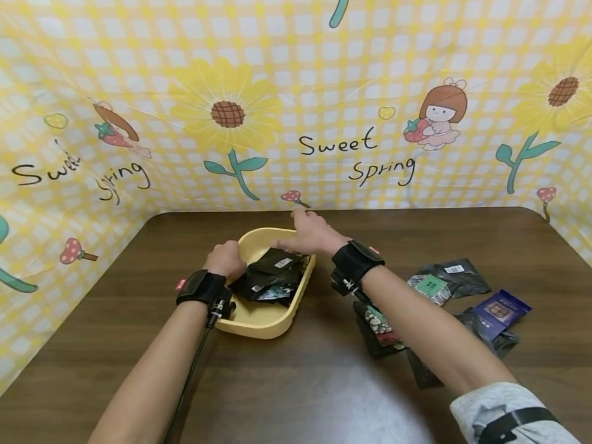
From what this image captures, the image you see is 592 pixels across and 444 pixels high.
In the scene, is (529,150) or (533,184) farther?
(533,184)

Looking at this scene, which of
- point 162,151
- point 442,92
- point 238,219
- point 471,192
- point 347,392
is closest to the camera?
point 347,392

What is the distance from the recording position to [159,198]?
817 mm

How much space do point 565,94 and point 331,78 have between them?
1.472 feet

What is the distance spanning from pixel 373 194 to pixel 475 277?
1.029 ft

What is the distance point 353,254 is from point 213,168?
0.404 metres

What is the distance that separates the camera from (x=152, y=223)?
835 millimetres

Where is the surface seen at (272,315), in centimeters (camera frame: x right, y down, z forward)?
(-4.0, 18.3, 53.5)

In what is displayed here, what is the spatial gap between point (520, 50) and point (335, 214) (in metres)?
0.513

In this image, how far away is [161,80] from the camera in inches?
19.83

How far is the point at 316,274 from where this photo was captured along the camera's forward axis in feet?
1.989

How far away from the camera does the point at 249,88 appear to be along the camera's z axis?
51.3 centimetres

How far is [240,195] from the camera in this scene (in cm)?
75.5

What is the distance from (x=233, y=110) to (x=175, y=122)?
11.0 centimetres

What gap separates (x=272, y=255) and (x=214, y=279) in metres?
0.190

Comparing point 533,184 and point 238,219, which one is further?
point 238,219

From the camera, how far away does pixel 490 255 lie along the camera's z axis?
1.960 feet

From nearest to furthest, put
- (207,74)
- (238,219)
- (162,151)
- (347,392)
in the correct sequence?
(347,392) → (207,74) → (162,151) → (238,219)

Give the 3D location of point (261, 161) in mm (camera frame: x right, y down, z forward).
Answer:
(-72, -141, 642)

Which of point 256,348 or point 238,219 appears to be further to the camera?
point 238,219

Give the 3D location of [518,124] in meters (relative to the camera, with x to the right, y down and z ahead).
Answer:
(0.444, -0.218, 0.557)

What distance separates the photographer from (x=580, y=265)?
21.41 inches

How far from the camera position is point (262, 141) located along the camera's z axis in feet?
1.978
